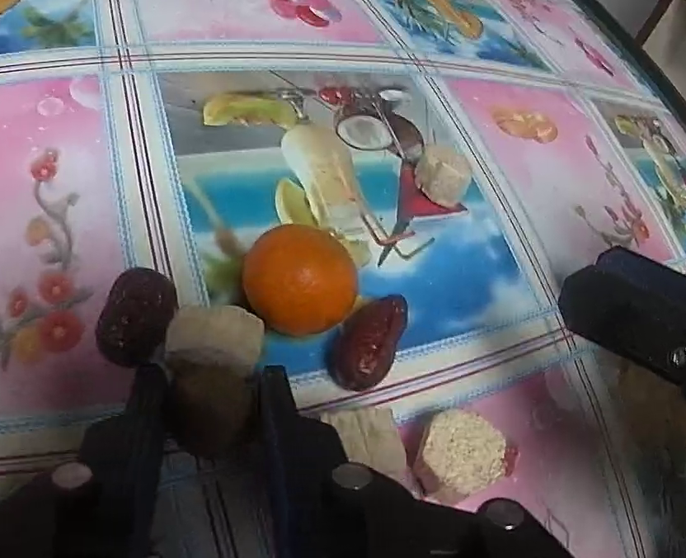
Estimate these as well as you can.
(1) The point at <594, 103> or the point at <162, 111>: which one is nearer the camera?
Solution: The point at <162, 111>.
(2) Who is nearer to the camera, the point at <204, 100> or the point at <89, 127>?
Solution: The point at <89, 127>.
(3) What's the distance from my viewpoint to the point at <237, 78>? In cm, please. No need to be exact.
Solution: 19 centimetres.
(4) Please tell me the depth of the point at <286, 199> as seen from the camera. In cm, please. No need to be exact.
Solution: 17 centimetres.
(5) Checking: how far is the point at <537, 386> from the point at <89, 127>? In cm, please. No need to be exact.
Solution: 18 centimetres.
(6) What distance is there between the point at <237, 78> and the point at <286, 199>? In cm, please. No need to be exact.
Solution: 6 centimetres.
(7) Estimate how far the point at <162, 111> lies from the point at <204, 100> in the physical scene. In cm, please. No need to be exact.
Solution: 2 centimetres.
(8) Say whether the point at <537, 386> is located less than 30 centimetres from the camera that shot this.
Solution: Yes.
